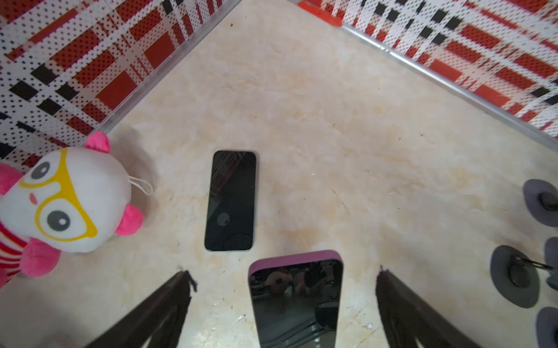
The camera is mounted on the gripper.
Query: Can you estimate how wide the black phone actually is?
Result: 0.072 m or so.
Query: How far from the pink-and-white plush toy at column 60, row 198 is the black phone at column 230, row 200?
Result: It comes to 0.187 m.
